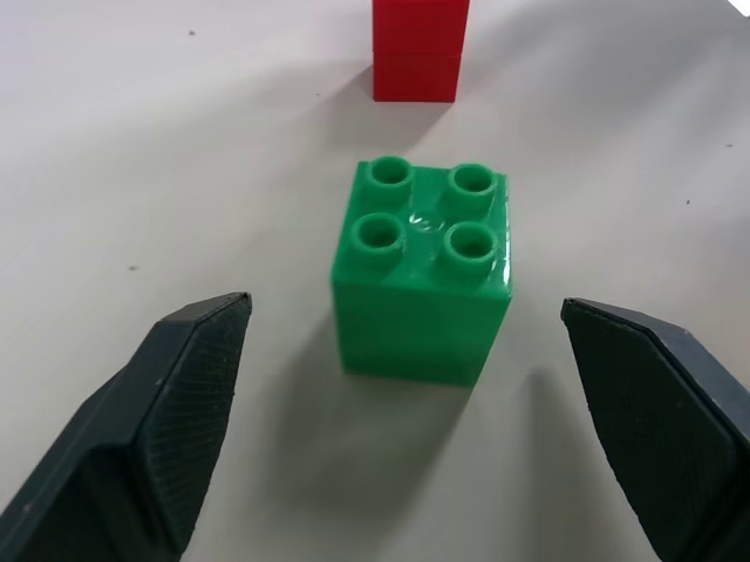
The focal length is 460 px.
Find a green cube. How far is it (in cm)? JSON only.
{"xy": [423, 275], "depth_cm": 8.0}
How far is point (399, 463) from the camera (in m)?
0.096
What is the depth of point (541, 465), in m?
0.092
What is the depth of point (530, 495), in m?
0.089
